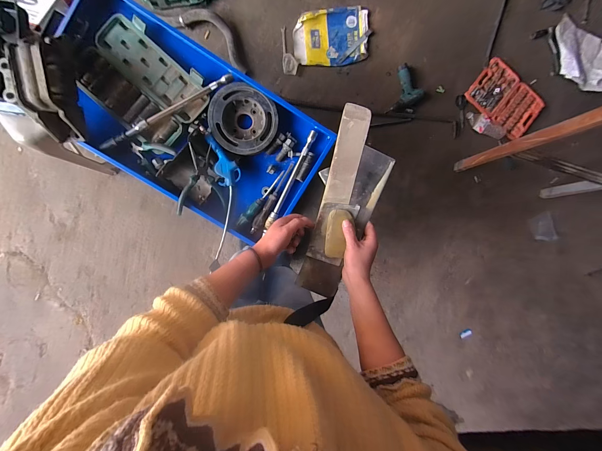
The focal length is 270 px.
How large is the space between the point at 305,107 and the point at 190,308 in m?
1.149

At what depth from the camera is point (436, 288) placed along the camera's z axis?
4.808 ft

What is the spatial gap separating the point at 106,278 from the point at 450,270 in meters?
1.810

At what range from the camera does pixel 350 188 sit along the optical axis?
1.750 ft

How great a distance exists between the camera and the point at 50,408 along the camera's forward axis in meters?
0.231

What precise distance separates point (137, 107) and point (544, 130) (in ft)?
4.064

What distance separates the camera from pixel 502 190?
1338mm

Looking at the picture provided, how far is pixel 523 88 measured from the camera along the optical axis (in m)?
1.209

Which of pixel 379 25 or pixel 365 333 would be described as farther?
pixel 379 25

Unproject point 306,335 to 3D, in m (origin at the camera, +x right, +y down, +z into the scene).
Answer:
(0.008, 0.156, 0.375)

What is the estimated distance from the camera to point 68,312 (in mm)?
1382

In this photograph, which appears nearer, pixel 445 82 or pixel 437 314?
pixel 445 82

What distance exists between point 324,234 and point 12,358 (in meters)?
1.923

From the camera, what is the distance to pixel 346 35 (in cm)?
121.5

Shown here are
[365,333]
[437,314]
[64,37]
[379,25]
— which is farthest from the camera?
[437,314]

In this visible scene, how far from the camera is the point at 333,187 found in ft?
1.746

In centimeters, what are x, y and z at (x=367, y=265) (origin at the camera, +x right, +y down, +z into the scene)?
(12.1, 7.4, 48.7)

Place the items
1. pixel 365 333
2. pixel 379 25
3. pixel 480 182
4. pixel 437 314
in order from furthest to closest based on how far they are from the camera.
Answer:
1. pixel 437 314
2. pixel 480 182
3. pixel 379 25
4. pixel 365 333

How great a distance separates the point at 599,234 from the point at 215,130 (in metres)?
1.922

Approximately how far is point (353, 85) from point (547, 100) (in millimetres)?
883

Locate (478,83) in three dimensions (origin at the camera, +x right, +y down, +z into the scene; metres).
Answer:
(0.818, -0.652, 1.221)

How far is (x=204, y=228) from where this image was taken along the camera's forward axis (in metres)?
1.348

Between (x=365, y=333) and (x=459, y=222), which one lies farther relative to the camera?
(x=459, y=222)
